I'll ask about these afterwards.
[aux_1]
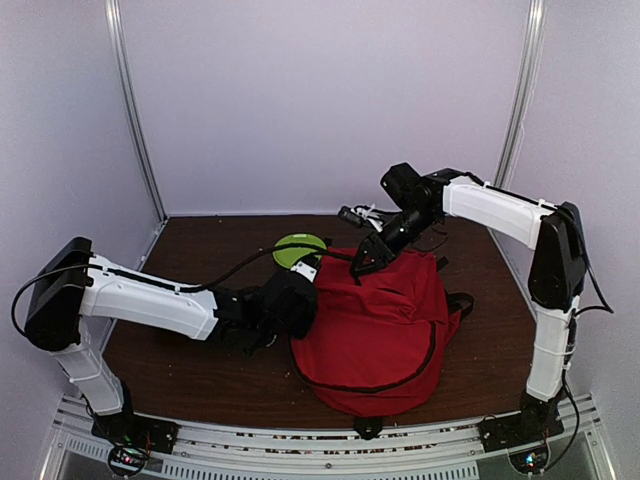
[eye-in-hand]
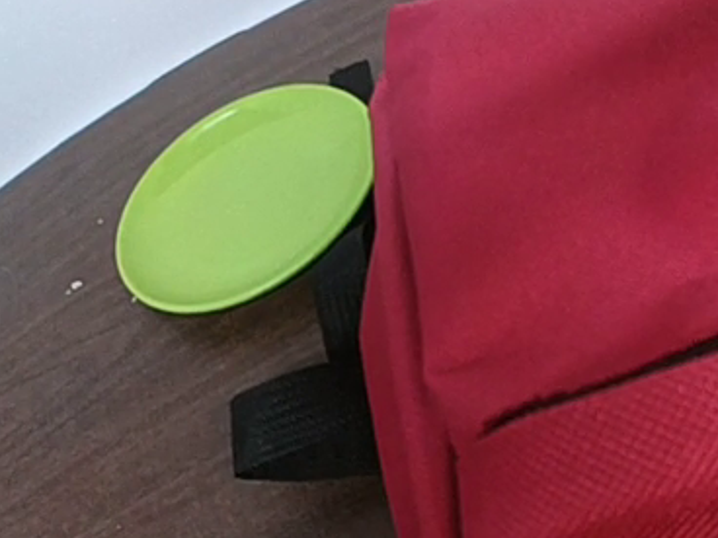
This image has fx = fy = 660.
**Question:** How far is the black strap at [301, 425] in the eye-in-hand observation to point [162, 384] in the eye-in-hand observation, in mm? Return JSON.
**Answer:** {"value_mm": 106}

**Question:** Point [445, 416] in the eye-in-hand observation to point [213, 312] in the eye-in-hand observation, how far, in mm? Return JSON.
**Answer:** {"value_mm": 228}

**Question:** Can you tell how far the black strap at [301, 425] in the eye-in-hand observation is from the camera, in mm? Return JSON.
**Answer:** {"value_mm": 217}

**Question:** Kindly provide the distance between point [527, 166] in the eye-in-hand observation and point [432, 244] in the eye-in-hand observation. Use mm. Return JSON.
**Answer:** {"value_mm": 23}

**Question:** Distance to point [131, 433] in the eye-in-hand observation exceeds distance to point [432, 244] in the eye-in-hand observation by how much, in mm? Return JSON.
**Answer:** {"value_mm": 165}

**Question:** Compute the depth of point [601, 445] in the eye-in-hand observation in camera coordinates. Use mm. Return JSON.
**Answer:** {"value_mm": 64}

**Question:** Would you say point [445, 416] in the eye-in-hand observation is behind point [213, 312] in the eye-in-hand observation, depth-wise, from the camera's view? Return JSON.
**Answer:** {"value": false}

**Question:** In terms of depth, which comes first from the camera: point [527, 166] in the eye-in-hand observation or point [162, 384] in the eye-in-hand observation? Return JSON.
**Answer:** {"value": "point [527, 166] in the eye-in-hand observation"}

